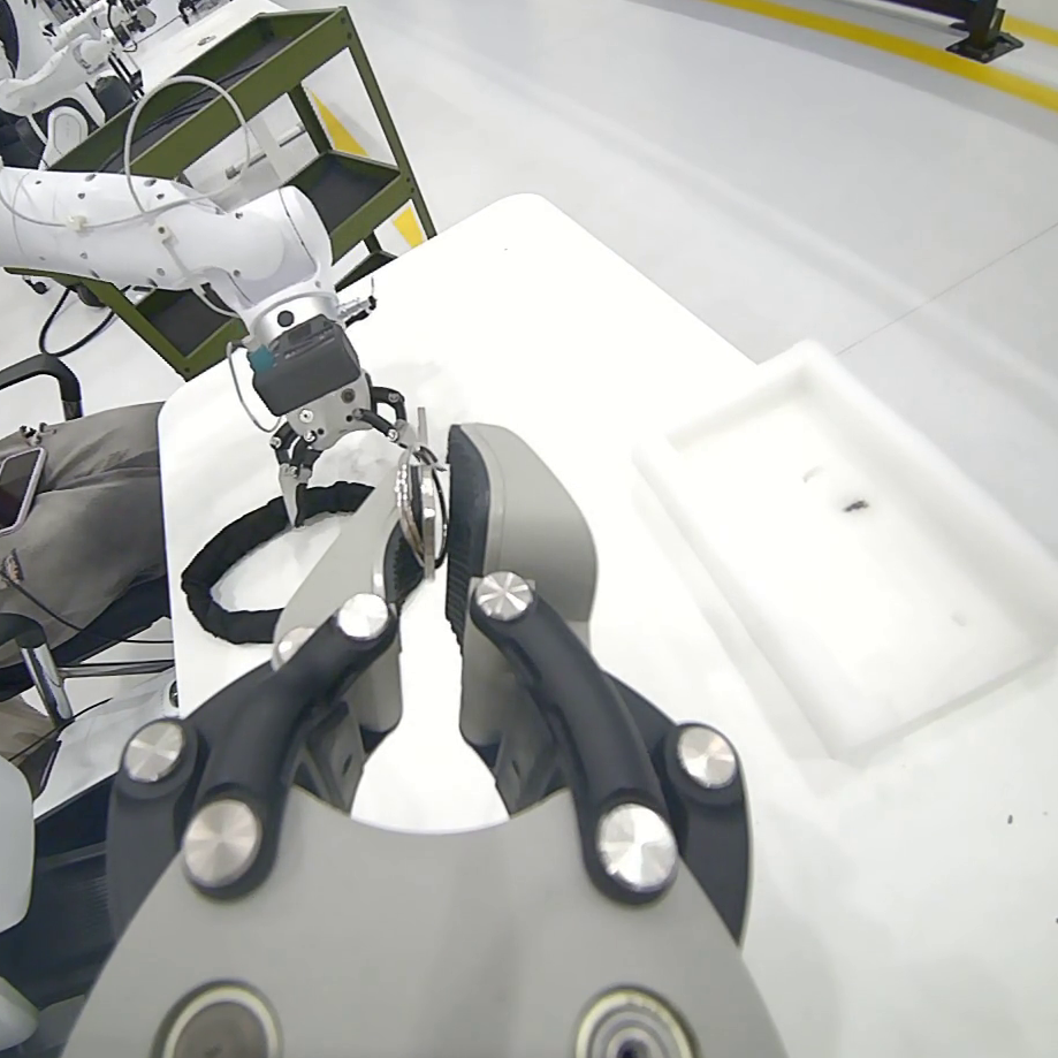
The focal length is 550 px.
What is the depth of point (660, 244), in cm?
149.5
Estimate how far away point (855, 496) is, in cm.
38.0
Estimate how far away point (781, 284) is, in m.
1.298
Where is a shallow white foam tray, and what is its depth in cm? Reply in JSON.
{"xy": [877, 578], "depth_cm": 34.8}
